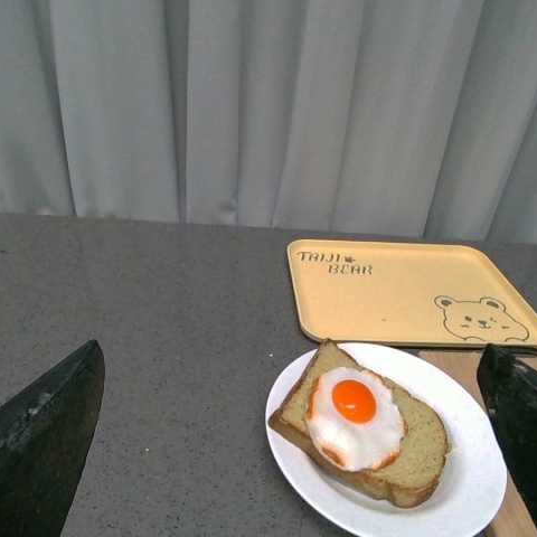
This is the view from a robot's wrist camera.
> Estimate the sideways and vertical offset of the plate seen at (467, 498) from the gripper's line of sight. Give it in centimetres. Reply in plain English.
In the wrist camera view, aligning the jaws with the plate seen at (467, 498) takes a move of 16.4 cm to the right and 25.4 cm down.
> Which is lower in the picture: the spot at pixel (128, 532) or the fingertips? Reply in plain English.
The spot at pixel (128, 532) is lower in the picture.
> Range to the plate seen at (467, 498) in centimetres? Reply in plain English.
Relative to the camera, the plate seen at (467, 498) sits at a depth of 34.5 cm.
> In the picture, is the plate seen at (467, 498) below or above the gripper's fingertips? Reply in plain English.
The plate seen at (467, 498) appears below the gripper's fingertips in the picture.
